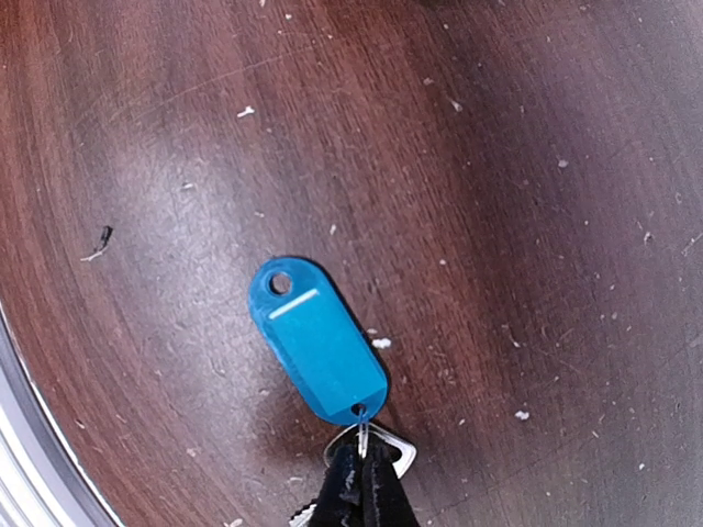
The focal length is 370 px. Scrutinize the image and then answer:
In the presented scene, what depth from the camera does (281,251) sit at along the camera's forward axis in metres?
0.093

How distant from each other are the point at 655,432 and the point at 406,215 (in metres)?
0.129

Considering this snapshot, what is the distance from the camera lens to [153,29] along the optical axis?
87 millimetres

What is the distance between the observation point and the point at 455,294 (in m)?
0.095

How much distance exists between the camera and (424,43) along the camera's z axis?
0.089m

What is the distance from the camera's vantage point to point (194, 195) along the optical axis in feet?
0.301

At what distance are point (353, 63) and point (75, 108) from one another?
0.290 ft

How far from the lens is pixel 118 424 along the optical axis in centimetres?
9.8

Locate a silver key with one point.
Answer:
[387, 447]

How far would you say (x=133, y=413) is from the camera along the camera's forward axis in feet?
0.319

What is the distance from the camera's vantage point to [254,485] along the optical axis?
0.100 m

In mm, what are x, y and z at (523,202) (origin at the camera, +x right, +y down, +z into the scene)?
(45, -16, 93)

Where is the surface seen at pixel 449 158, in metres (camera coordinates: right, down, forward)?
(0.024, -0.026, 0.092)

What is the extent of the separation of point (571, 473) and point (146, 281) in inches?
5.96

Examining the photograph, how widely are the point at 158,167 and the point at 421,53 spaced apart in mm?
78

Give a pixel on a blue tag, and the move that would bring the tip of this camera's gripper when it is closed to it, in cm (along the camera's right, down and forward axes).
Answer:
(316, 346), offset (-1.2, -3.3, 0.1)
